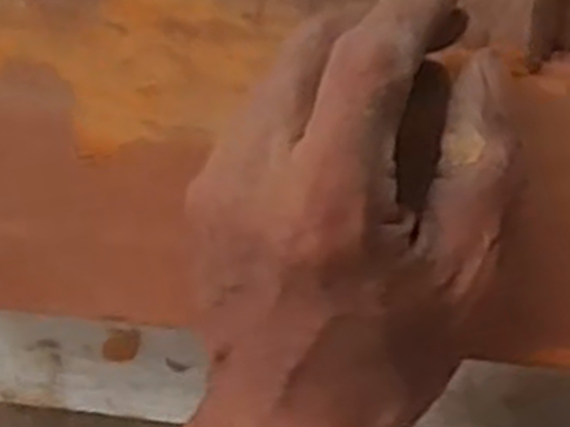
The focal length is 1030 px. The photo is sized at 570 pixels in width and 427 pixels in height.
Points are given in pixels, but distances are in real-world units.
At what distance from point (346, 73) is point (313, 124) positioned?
0.053ft

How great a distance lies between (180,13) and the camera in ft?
1.11

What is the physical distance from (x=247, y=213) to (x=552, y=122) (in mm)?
123

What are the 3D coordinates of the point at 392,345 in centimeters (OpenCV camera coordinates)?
(2.8, 3.5, 29.4)

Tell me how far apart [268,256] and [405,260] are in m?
0.04

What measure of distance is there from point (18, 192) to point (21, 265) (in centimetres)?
2.5

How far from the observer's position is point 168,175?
0.35m

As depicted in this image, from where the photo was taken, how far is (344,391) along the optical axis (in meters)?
0.30

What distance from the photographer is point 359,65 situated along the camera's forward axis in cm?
28.3

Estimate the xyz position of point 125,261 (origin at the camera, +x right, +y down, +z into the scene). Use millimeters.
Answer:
(-54, 16, 348)

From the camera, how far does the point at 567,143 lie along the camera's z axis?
0.36 m

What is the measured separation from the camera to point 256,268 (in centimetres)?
29.2

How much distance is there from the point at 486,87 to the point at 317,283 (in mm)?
73

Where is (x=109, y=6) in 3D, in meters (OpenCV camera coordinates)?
(-0.058, -0.069, 0.335)

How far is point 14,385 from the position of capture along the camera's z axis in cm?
38.7

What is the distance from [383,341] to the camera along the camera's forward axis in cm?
29.1

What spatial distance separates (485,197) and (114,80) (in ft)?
0.40

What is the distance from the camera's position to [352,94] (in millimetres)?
281

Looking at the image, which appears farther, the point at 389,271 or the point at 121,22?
the point at 121,22
